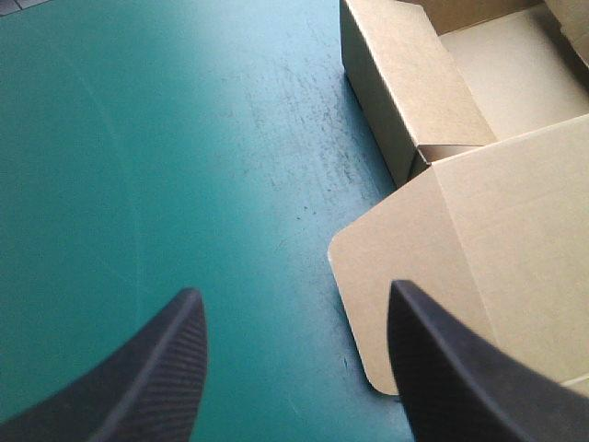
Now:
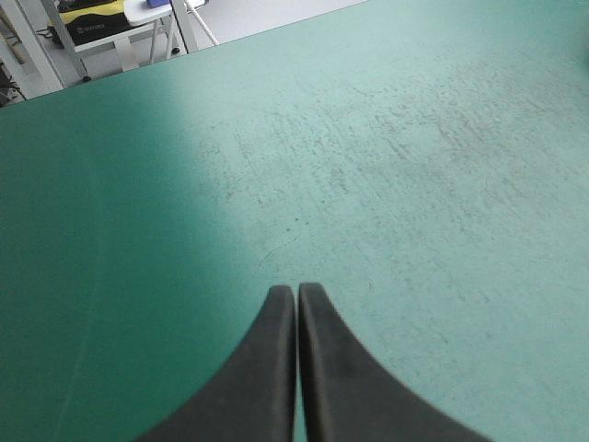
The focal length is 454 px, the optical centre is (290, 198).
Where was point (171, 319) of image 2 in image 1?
[206, 297]
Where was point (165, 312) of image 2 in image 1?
[200, 290]
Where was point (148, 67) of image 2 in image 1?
out of view
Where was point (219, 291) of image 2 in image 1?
[242, 275]
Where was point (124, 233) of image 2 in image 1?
[155, 206]
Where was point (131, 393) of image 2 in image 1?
hidden
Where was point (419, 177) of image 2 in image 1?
hidden
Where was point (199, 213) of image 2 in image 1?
[219, 190]
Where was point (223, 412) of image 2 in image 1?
on the gripper
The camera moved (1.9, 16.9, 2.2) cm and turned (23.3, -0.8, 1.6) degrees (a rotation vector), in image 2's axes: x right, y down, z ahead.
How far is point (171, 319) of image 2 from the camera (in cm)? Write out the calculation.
Match in image 1: (206, 297)
Lens distortion: small
Corrected for the turn = (206, 297) rotated by (-23.3, 0.8, -1.6) degrees = (203, 525)
Disparity in y = 525 - 319 = 206 px
Pixels from centre = 525 - 198 = 327 px
Depth = (focal length * move down - pixels from centre * move ahead) / disparity = (454 * 16.9 - 327 * 2.2) / 206 = (7672.6 - 719.4) / 206 = 6953.2 / 206 = 33.8 cm
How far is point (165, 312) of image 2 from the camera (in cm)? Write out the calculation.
Match in image 1: (200, 290)
Lens distortion: small
Corrected for the turn = (200, 290) rotated by (-23.3, 0.8, -1.6) degrees = (196, 515)
Disparity in y = 515 - 312 = 203 px
Pixels from centre = 515 - 198 = 317 px
Depth = (focal length * move down - pixels from centre * move ahead) / disparity = (454 * 16.9 - 317 * 2.2) / 203 = (7672.6 - 697.4) / 203 = 6975.2 / 203 = 34.4 cm
